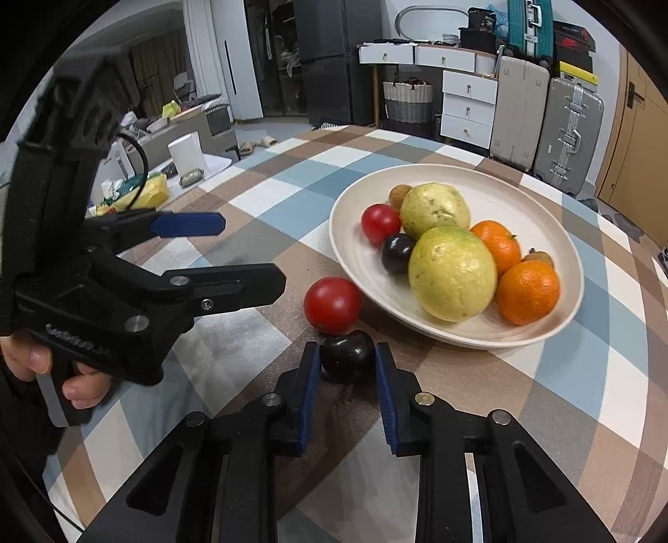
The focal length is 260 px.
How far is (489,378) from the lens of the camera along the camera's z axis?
0.109 meters

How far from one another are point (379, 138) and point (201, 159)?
478 millimetres

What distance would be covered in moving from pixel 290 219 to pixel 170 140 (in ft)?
3.525

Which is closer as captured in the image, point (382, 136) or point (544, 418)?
point (544, 418)

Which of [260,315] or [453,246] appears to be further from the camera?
[260,315]

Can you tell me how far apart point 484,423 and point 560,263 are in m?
0.145

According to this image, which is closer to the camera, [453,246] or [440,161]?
[453,246]

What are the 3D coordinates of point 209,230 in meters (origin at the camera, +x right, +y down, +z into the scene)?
(-0.102, -0.044, 0.170)

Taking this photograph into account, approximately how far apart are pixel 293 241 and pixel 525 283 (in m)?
0.155

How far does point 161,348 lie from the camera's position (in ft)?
0.205

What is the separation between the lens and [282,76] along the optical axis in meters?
2.043

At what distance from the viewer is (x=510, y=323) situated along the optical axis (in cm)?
12.1

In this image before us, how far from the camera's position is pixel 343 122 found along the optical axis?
1.998 m

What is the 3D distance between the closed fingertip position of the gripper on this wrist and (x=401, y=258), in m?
0.062

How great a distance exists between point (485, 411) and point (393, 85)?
2.230 metres

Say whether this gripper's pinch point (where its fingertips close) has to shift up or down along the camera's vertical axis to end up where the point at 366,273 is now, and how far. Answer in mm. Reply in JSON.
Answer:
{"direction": "up", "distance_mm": 45}

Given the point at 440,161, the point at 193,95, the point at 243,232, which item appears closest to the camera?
the point at 243,232

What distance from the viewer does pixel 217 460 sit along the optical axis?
5.9cm

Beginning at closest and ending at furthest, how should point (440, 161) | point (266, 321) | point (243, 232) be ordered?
point (266, 321)
point (243, 232)
point (440, 161)

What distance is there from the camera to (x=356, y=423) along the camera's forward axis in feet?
0.338

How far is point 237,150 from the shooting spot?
1.461m

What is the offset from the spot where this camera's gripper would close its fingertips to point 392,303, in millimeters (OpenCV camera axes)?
(24, -29, 6)

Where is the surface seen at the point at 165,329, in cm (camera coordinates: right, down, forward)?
(-5.7, 1.3, 6.5)

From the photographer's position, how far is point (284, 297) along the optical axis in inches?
6.00

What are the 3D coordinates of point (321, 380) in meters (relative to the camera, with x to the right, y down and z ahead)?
(-0.012, 0.044, 0.118)

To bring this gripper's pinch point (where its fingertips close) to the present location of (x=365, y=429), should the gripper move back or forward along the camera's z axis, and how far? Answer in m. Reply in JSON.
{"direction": "back", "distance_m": 0.028}

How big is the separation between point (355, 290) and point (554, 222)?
0.561ft
